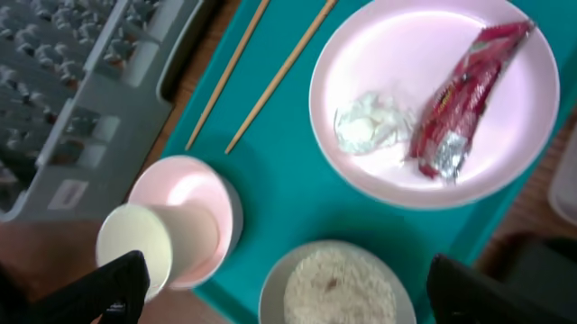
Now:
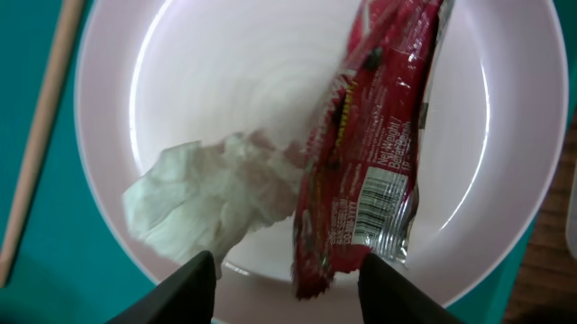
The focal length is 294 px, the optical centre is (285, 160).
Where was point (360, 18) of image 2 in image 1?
[463, 59]
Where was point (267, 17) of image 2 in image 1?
[414, 50]
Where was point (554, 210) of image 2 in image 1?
[546, 179]
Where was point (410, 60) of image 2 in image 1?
[484, 83]
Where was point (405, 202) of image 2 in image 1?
[463, 152]
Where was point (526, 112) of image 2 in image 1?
[539, 120]
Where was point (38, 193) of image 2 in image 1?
[259, 110]
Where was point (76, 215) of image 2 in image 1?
[276, 126]
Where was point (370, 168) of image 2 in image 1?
[449, 130]
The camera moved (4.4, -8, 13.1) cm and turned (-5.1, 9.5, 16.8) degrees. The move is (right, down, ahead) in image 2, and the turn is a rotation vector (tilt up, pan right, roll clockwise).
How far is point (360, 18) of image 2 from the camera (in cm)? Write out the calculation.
Same point in image 1: (463, 59)
Lens distortion: small
Corrected for the turn = (463, 59) rotated by (5.1, -9.5, -16.8) degrees = (370, -2)
Parallax in y = -2 - 18 = -20 px
Pixels from centre = -2 - 160 = -162 px
Depth = (focal length * move down - pixels from centre * move ahead) / parallax = (294 * (-8) - (-162) * 13.1) / (-20) = (-2352 - (-2122.2)) / (-20) = -229.8 / (-20) = 11.5 cm
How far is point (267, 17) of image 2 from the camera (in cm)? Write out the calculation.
Same point in image 1: (414, 50)
Lens distortion: small
Corrected for the turn = (414, 50) rotated by (5.1, -9.5, -16.8) degrees = (324, 0)
Parallax in x = 324 - 267 = 57 px
Pixels from centre = 324 - 285 = 39 px
Depth = (focal length * move right - pixels from centre * move ahead) / parallax = (294 * 4.4 - 39 * 13.1) / 57 = (1293.6 - 510.9) / 57 = 782.7 / 57 = 13.7 cm
